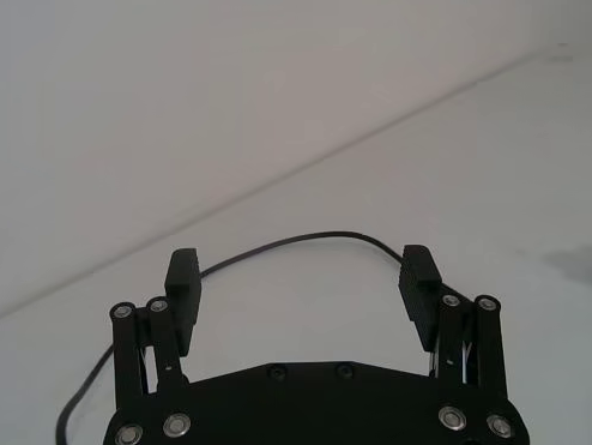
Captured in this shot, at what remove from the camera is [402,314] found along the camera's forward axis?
0.337 meters

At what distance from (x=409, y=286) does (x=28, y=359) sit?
343 mm

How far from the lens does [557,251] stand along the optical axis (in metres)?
0.352

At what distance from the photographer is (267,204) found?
49.2cm

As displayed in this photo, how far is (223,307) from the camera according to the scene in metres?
0.373

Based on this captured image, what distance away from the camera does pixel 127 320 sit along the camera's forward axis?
0.141m

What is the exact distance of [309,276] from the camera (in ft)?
1.275

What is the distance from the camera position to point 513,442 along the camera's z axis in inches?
3.84

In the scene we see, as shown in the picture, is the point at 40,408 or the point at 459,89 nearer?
the point at 40,408

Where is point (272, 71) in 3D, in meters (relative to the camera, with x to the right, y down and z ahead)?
(-0.025, -0.160, 0.497)

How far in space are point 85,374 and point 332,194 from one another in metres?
0.276

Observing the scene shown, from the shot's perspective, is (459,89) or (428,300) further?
(459,89)

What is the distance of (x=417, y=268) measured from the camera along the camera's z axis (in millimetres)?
161

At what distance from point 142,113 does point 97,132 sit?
0.143 feet

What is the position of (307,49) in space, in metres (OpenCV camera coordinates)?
(0.012, -0.189, 0.514)

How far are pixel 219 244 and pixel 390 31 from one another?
1.124 feet

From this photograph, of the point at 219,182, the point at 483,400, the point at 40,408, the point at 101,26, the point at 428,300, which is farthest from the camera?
the point at 219,182

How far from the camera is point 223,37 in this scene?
452 mm

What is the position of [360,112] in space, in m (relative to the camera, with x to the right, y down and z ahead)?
(0.080, -0.138, 0.590)

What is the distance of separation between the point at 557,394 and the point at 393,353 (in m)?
0.094

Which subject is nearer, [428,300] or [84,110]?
[428,300]

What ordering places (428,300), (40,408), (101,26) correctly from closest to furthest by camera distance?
(428,300) → (40,408) → (101,26)

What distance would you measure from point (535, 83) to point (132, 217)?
574 millimetres
